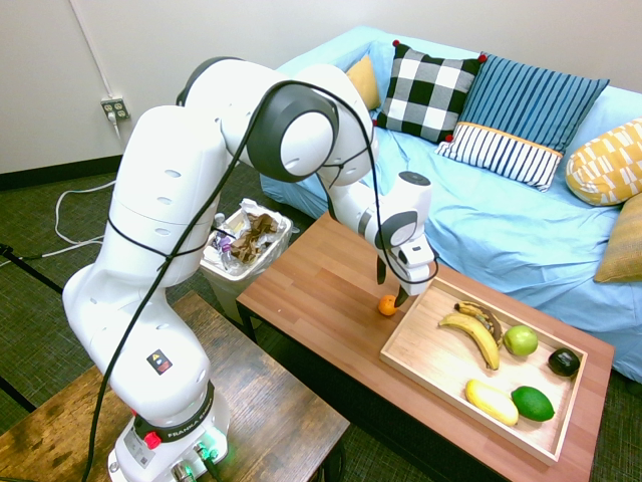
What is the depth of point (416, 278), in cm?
88.8
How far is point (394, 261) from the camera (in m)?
0.96
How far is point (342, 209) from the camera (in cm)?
83.9
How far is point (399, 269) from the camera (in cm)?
94.3
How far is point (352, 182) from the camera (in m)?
0.62
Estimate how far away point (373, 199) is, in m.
0.82
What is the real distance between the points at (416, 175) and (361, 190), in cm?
11.9
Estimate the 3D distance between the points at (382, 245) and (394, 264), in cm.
17.4
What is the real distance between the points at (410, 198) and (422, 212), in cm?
5.6
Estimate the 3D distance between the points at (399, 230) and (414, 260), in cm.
11.1
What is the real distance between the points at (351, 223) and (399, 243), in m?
0.11
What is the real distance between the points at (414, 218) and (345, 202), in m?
0.14
